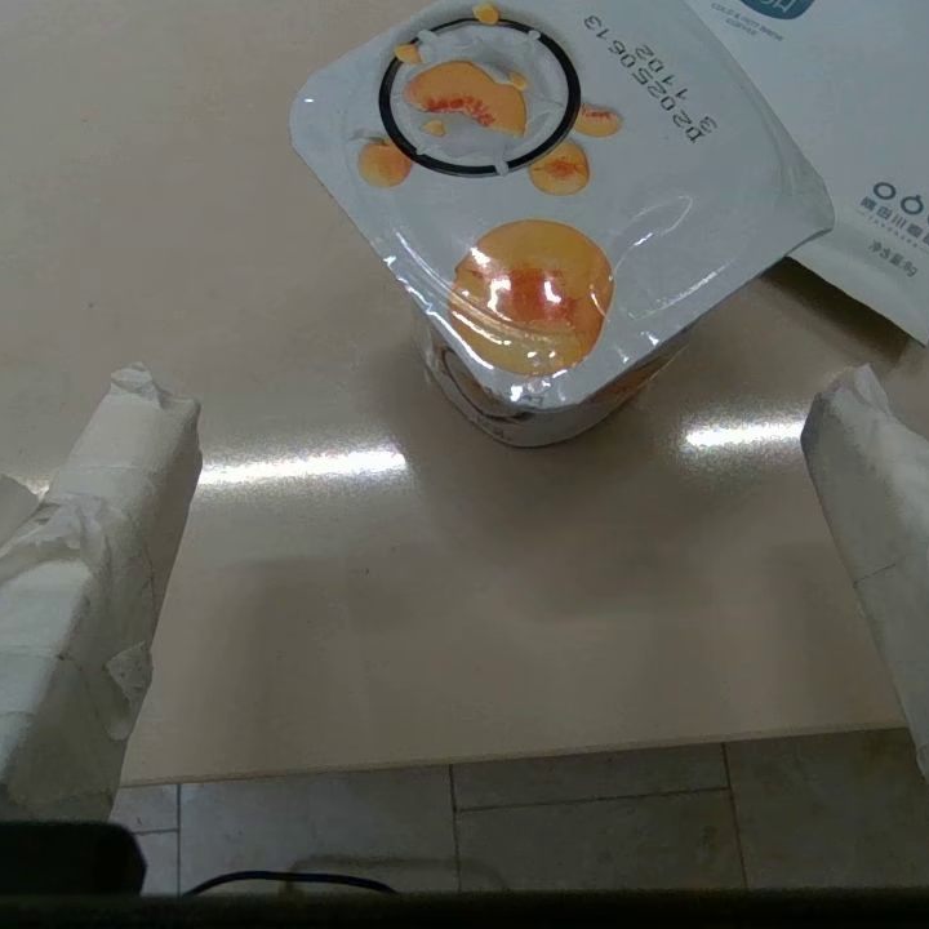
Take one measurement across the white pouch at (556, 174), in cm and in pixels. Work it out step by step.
Actual size ≈ 5.9 cm
Opposite edges: (404, 286), (725, 52)
Apparent size = √((725 − 404)² + (286 − 52)²) = 397 px
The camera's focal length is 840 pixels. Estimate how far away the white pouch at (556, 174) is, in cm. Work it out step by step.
Depth = focal length × actual size / apparent size = 840 × 5.9 / 397 = 12.5 cm
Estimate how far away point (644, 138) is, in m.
0.12
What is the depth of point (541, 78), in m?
0.12
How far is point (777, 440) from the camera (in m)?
0.17
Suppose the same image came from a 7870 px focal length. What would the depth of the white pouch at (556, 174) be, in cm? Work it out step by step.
Depth = focal length × actual size / apparent size = 7870 × 5.9 / 397 = 117.0 cm
